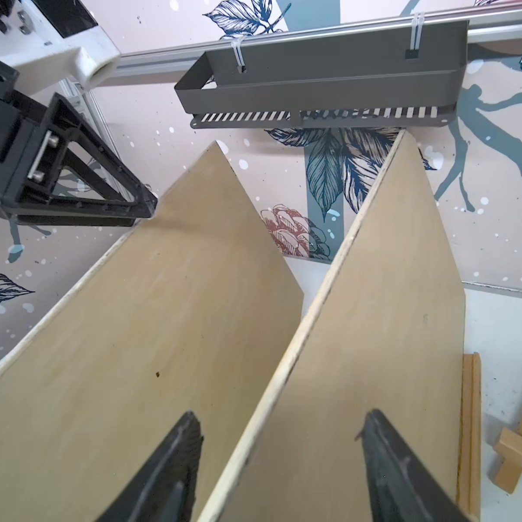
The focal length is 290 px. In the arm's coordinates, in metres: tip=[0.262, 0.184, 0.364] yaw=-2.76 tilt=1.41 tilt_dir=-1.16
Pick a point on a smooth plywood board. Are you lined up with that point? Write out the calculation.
Smooth plywood board: pixel (186, 307)
Spot straight below the gripper: (301, 500)
Error right in the image ≈ -0.104 m
Error up in the image ≈ 0.148 m
Image right, in the arm's axes = (cos(yaw), sin(yaw)) = (cos(-2.76), sin(-2.76)) = (-0.928, -0.372)
Image up, in the arm's axes = (-sin(yaw), cos(yaw)) = (0.372, -0.928)
Move = error right * image right + error up * image up = -0.104 * (-0.928, -0.372) + 0.148 * (0.372, -0.928) = (0.152, -0.099) m
Target = tip + move = (0.262, 0.184) + (0.152, -0.099) = (0.414, 0.085) m
Length of the move = sqrt(0.152^2 + (-0.099)^2) = 0.181 m
Lined up (within 0.02 m)? 0.181 >= 0.02, so no
